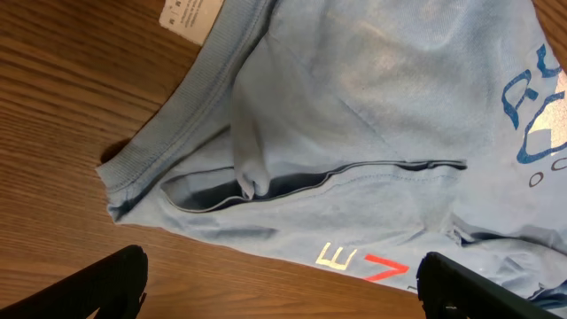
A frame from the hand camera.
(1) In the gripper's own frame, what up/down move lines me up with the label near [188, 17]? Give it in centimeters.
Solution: The up/down offset of the label near [188, 17] from the tool axis, in gripper coordinates, is 7.3 cm up.
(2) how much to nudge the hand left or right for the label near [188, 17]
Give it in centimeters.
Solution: I'd say 4.6 cm to the left.
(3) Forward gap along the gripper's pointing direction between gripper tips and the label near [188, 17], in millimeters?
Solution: 83 mm or so.
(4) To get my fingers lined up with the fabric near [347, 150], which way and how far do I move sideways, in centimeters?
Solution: For the fabric near [347, 150]: 4.1 cm to the right.
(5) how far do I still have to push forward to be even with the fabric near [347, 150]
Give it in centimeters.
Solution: About 9.6 cm along the axis.
